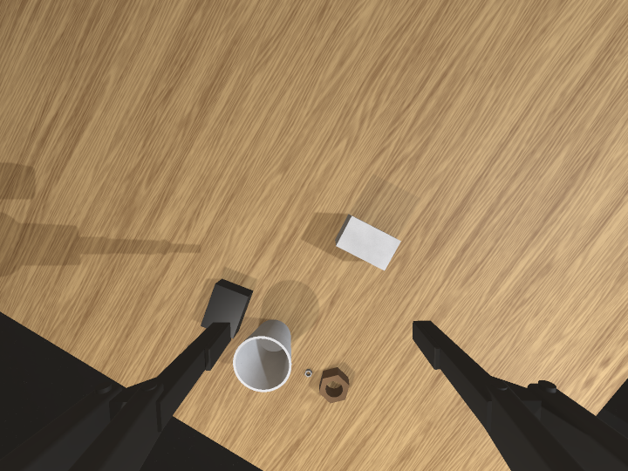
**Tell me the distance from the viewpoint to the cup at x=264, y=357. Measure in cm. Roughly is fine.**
About 42 cm

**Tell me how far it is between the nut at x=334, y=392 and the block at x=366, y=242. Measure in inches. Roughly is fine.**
About 9 in

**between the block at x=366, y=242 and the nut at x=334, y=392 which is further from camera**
The nut

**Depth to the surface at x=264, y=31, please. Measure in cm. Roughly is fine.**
About 39 cm

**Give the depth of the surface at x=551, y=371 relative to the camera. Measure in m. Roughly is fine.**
About 0.42 m

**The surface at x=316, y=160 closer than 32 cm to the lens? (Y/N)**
N

